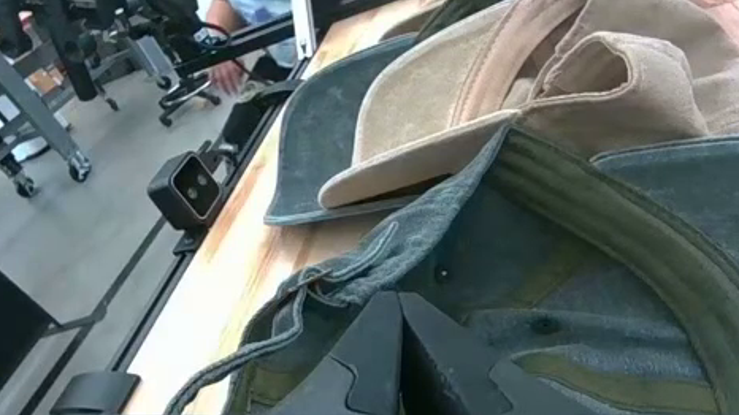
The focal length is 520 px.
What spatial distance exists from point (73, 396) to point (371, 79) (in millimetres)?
295

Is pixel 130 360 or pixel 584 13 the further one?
pixel 130 360

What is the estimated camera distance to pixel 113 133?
12.349 ft

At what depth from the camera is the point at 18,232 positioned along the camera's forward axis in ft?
9.867

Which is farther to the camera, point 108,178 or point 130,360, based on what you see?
point 108,178

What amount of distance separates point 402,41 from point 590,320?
25.4cm

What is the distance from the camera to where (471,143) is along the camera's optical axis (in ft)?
0.753

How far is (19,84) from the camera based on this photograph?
311.5cm

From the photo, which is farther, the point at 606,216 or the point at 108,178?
the point at 108,178

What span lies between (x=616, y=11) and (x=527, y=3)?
59 mm

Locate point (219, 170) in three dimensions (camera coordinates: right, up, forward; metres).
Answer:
(-0.138, 0.034, 0.470)

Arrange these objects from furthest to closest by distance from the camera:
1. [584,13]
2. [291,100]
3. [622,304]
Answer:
[291,100] > [584,13] > [622,304]

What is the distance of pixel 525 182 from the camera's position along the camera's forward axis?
218 millimetres

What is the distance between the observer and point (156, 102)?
3936 mm

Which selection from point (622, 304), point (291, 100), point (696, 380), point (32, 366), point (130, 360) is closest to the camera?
point (696, 380)

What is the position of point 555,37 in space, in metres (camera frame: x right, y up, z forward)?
(0.115, 0.106, 0.327)

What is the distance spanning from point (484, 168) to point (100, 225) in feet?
9.275

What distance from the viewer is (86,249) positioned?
2482mm

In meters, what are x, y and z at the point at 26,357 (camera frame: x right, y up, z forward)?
(-1.362, -0.594, 1.954)

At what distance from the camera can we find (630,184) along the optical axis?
0.200 m

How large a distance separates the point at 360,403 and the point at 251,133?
526mm

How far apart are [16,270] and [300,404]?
3.173 m

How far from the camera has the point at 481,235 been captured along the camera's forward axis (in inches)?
9.19
